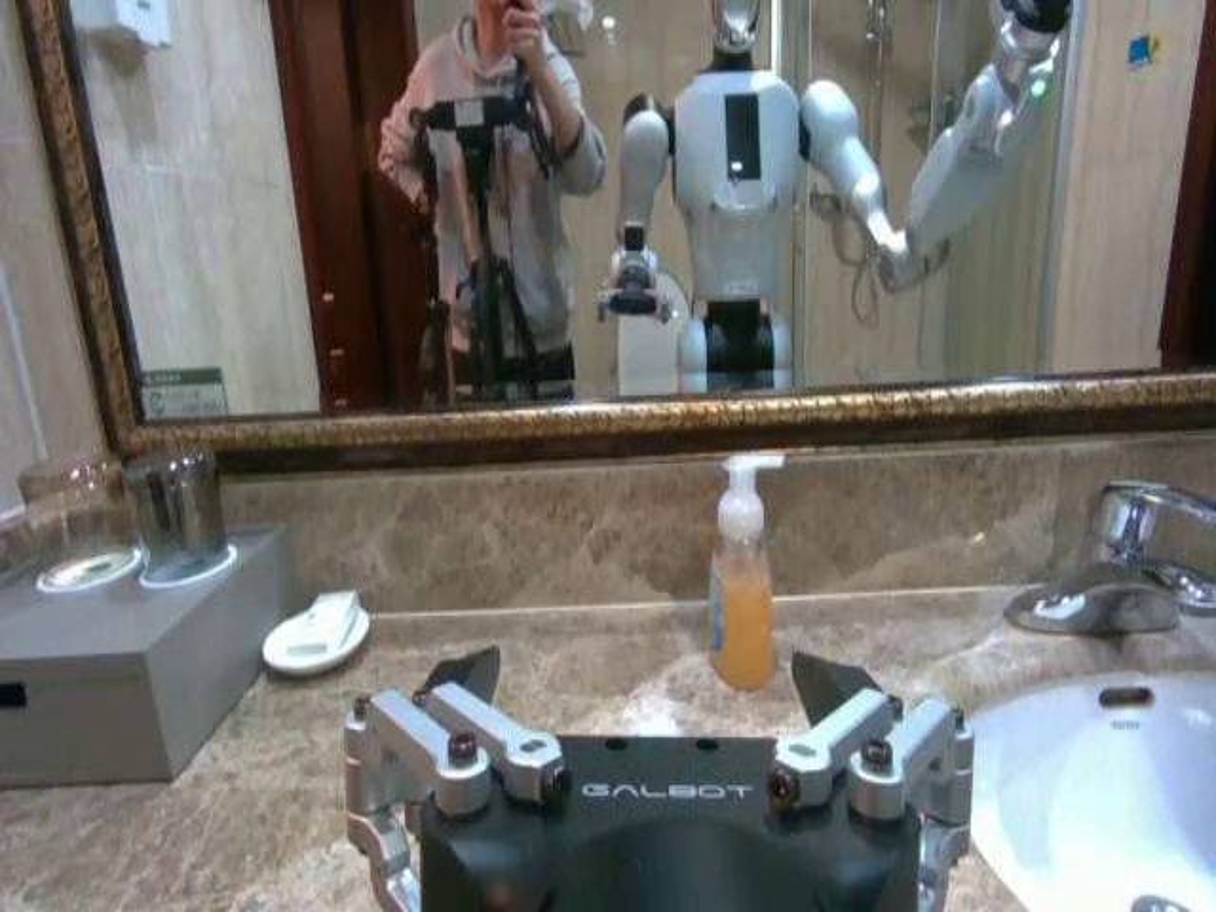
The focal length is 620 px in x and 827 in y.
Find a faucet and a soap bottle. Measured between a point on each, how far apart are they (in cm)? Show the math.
Faucet: pixel (1146, 578), depth ≈ 51.9 cm
Soap bottle: pixel (741, 580), depth ≈ 53.7 cm
Gap across the image ≈ 33.9 cm
Depth gap = 53.7 - 51.9 = 1.8 cm
Total distance = √(gap across the image² + depth gap²) = √(33.9² + 1.8²) = 33.9 cm
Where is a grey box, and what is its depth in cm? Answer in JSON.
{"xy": [120, 675], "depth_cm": 45.6}
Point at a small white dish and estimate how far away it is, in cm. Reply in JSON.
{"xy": [314, 641], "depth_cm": 58.5}
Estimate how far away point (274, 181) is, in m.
1.174
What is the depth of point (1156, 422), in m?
0.623
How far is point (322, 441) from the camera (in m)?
0.621
